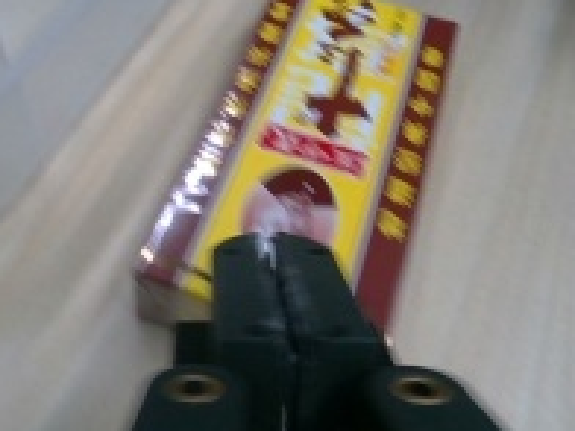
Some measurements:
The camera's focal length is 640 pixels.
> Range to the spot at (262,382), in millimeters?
79 millimeters
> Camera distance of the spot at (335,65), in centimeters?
18.8 centimeters
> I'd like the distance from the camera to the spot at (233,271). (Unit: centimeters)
9.9 centimeters
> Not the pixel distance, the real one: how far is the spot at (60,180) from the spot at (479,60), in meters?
0.153 meters
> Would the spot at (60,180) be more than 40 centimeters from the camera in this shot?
No
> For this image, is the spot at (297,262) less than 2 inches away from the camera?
No
